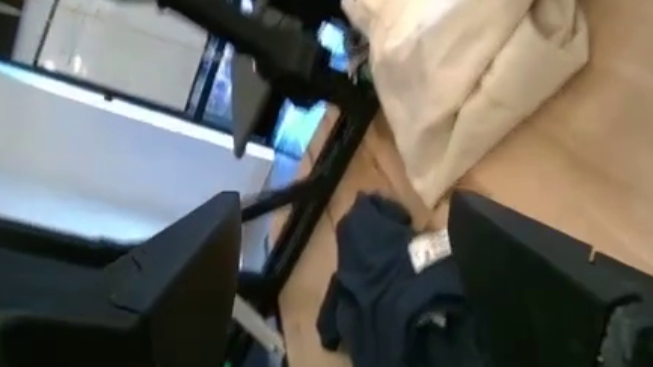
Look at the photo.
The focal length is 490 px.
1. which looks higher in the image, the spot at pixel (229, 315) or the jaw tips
the jaw tips
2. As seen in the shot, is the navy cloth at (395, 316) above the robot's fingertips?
no
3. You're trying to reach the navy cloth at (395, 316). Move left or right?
right
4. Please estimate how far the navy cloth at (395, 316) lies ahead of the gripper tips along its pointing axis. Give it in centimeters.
around 23.8 centimeters
